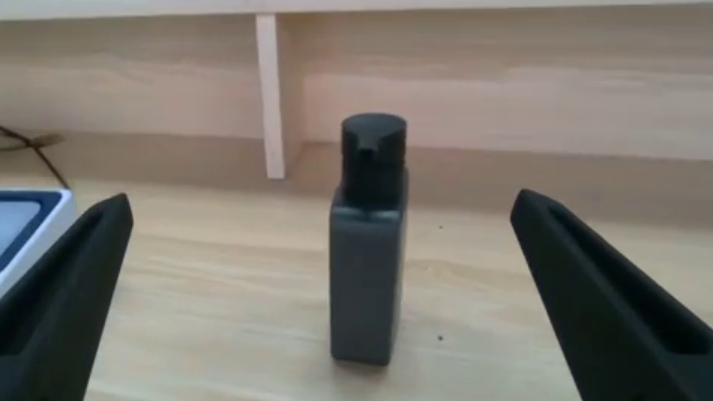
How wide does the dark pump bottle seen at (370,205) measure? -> 3.3 centimetres
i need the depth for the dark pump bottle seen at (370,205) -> 23.4 centimetres
